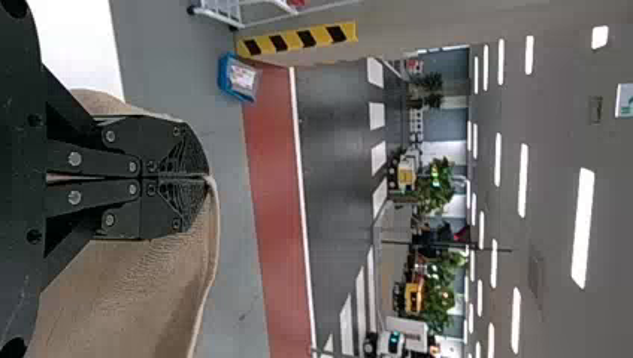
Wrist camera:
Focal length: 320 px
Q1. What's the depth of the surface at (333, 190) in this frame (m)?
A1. 4.15

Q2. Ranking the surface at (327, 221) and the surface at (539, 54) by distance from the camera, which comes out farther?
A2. surface at (539, 54)

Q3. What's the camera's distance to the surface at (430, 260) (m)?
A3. 13.25

